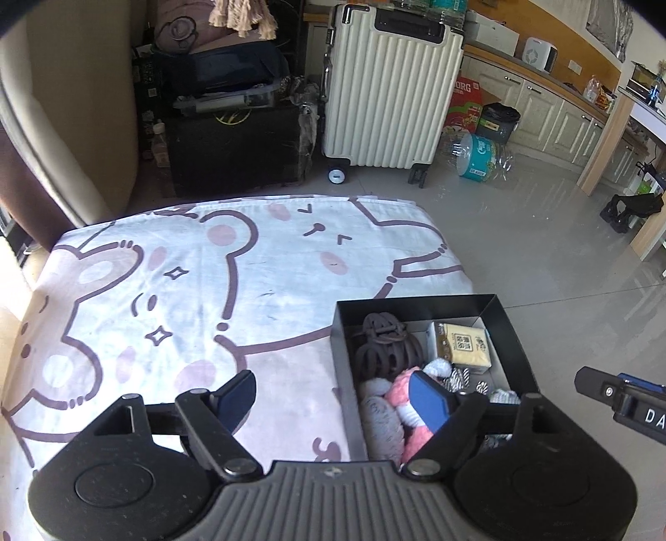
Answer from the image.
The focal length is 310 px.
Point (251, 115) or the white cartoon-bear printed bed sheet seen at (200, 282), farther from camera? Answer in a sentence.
Out of point (251, 115) and the white cartoon-bear printed bed sheet seen at (200, 282), the one further from the camera is point (251, 115).
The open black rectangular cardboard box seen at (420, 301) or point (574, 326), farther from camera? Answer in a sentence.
Out of the open black rectangular cardboard box seen at (420, 301) and point (574, 326), the one further from the camera is point (574, 326).
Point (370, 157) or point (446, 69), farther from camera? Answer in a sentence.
Out of point (370, 157) and point (446, 69), the one further from the camera is point (370, 157).
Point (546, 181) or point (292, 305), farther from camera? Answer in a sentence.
Out of point (546, 181) and point (292, 305), the one further from the camera is point (546, 181).
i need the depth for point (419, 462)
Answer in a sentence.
The photo places point (419, 462) at a depth of 6.1cm.
